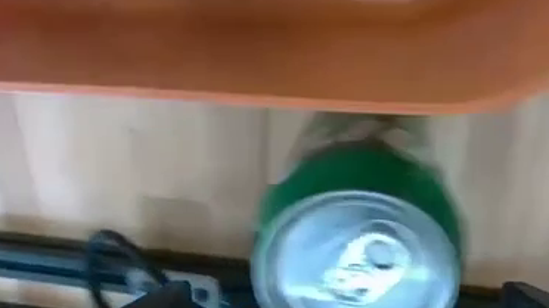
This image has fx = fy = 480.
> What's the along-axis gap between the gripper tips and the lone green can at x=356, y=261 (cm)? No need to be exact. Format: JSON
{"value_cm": 2}
